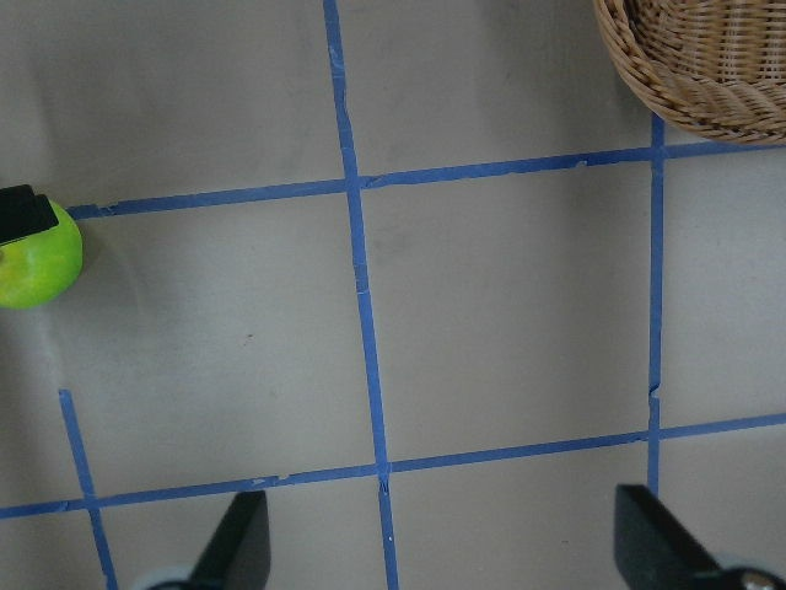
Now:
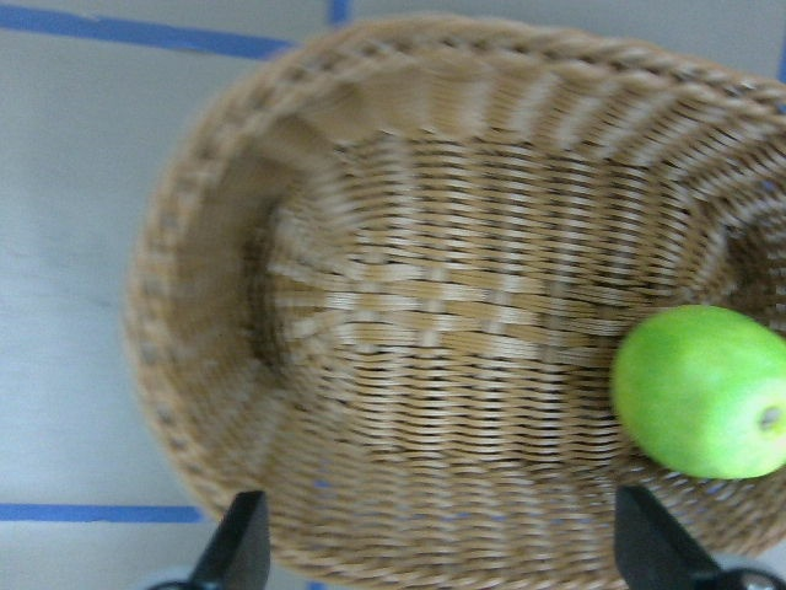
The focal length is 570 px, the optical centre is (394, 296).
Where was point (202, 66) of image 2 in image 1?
out of view
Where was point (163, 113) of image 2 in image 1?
out of view
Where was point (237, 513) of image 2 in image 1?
on the gripper
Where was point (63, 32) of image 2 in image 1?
out of view
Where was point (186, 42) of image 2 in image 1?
out of view
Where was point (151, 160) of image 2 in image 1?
out of view
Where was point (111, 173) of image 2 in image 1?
out of view
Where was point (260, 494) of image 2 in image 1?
on the gripper
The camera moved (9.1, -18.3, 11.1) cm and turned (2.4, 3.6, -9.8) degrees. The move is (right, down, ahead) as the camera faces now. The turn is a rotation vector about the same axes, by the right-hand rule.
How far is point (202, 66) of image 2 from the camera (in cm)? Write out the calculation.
In image 1: out of view, so can't triangulate
Estimated depth ≈ 27.3 cm
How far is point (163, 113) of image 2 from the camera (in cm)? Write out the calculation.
In image 1: out of view, so can't triangulate
Estimated depth ≈ 27.6 cm
